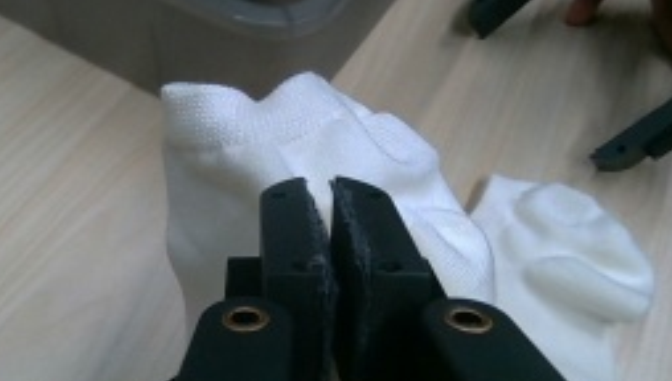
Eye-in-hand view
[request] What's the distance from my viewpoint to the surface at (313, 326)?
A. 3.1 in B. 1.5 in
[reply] A
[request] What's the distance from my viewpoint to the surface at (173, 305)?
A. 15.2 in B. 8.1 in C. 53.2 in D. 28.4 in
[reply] B
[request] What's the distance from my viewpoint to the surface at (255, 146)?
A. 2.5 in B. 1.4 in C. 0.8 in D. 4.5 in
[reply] D
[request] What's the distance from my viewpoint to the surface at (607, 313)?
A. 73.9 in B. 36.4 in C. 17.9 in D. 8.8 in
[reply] D
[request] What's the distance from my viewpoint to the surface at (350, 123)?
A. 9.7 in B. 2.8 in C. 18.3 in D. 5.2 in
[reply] D
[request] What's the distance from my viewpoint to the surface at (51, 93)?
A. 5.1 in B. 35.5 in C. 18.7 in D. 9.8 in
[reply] D
